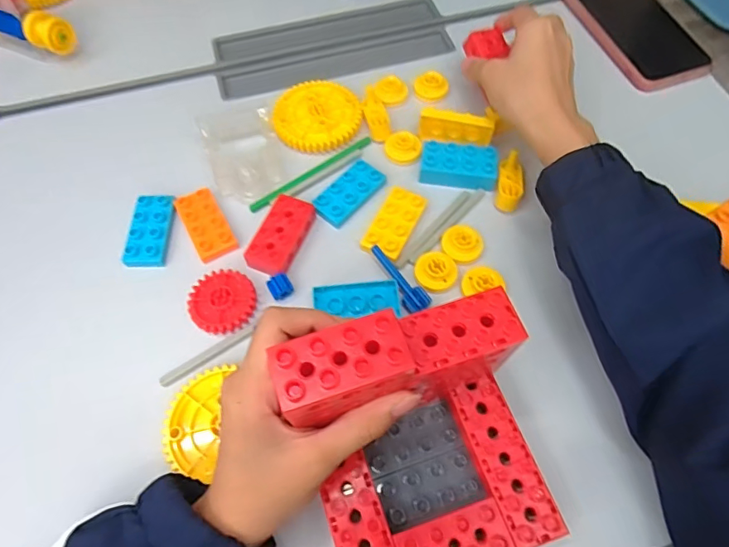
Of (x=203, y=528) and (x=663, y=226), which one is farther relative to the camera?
(x=663, y=226)

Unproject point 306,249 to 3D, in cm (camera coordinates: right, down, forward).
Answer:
(-4.8, -1.9, 39.1)

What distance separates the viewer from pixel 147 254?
37.4cm

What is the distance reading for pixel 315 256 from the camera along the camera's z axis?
390 mm

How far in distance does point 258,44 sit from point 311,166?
0.614 feet

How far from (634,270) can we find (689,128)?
1.030ft

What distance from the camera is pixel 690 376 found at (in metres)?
0.26

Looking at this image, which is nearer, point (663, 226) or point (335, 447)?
point (335, 447)

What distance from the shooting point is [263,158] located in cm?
41.7

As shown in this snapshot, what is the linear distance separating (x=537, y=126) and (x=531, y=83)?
0.112 feet

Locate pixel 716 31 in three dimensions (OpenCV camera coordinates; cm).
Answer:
(104.6, -71.9, 145.6)

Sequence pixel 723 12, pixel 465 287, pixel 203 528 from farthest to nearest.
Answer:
1. pixel 723 12
2. pixel 465 287
3. pixel 203 528

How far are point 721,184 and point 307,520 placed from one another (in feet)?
1.62

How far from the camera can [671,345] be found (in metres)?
0.27

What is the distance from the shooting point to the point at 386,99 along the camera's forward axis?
453 millimetres

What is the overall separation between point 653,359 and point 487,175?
0.623 feet

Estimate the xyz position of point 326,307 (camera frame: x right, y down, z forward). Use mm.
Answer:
(-28, 25, 354)

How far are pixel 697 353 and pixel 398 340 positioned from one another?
0.17 metres

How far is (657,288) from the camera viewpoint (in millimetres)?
273

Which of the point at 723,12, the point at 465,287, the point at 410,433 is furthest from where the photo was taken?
the point at 723,12

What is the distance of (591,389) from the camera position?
1.100 feet

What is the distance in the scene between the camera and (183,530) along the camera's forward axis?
241mm
